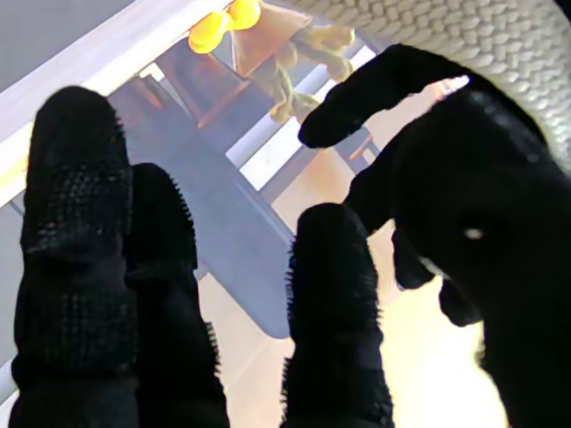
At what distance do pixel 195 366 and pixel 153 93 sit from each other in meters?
0.394

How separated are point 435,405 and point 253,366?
20.6cm

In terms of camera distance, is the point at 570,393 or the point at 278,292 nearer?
the point at 570,393

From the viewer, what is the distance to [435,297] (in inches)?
23.27

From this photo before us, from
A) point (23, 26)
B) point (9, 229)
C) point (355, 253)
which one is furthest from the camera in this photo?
point (23, 26)

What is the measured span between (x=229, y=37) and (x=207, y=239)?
0.655 feet

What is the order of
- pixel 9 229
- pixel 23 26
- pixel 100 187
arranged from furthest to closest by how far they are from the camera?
1. pixel 23 26
2. pixel 9 229
3. pixel 100 187

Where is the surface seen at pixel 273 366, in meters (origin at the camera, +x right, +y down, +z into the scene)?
(-0.012, 0.126, 0.463)

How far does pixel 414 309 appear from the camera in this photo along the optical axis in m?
0.574

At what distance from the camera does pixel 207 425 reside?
98 millimetres

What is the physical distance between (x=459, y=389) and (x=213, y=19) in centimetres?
43.1

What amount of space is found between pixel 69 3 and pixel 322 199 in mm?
288

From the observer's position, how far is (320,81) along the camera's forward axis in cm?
57.1

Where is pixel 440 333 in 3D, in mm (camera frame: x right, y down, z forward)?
(147, 118, 589)

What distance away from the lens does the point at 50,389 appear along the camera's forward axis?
0.255ft

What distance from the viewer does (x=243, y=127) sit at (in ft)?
1.656

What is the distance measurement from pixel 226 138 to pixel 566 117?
1.118ft

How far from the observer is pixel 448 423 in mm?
565

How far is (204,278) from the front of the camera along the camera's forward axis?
1.464ft

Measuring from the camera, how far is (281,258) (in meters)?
0.491

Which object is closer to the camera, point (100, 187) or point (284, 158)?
point (100, 187)

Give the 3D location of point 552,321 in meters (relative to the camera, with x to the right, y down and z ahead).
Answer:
(0.028, 0.012, 0.068)

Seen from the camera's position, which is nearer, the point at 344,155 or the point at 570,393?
the point at 570,393
